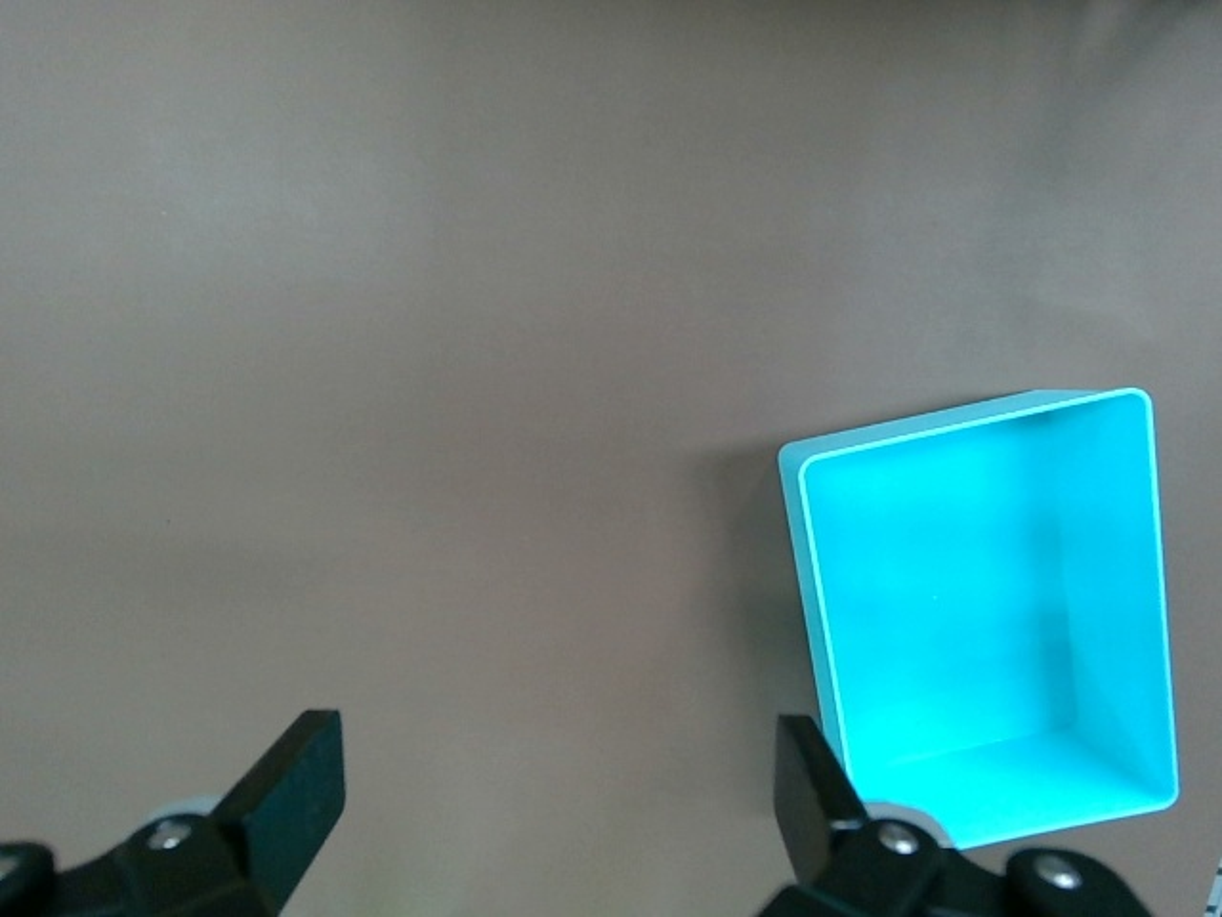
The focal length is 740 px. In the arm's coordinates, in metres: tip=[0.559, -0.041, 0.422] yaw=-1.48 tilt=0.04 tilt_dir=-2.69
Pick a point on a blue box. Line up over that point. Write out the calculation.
Blue box: pixel (804, 574)
Where the gripper would land: (587, 453)
Error right in the image ≈ 0.163 m
Error up in the image ≈ -0.089 m
Image right, in the arm's axes = (cos(yaw), sin(yaw)) = (cos(-1.48), sin(-1.48)) = (0.091, -0.996)
Image up, in the arm's axes = (-sin(yaw), cos(yaw)) = (0.996, 0.091)
Move = error right * image right + error up * image up = 0.163 * (0.091, -0.996) + (-0.089) * (0.996, 0.091) = (-0.074, -0.170) m
New position = tip + move = (0.559, -0.041) + (-0.074, -0.170) = (0.485, -0.211) m
Distance to move = sqrt((-0.074)^2 + (-0.170)^2) = 0.185 m
Lined up already (within 0.02 m)? 0.185 >= 0.02, so no
